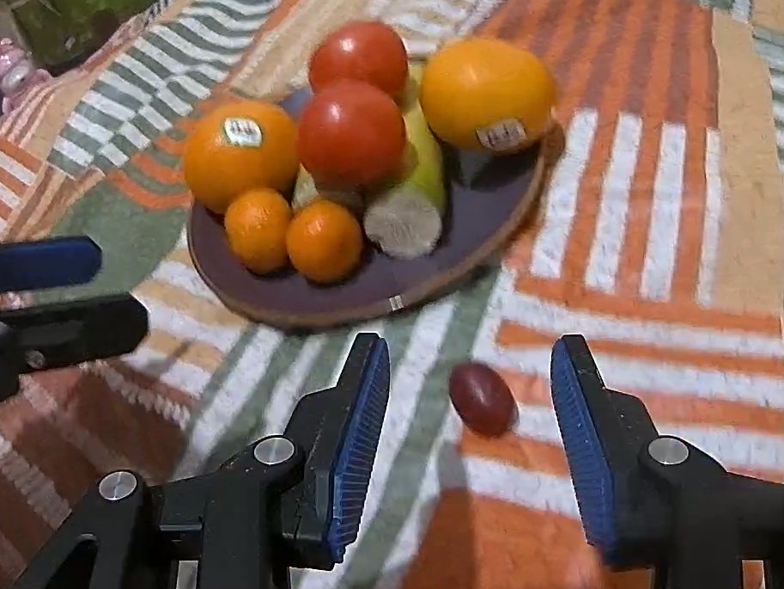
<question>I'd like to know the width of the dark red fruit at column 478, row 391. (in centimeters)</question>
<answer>1.9 centimeters</answer>
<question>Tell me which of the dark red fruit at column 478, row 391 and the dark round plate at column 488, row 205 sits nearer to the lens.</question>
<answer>the dark red fruit</answer>
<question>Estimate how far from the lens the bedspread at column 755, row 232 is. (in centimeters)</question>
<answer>20.7 centimeters</answer>
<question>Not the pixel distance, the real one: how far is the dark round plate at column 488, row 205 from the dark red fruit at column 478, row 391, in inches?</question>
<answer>3.7 inches</answer>
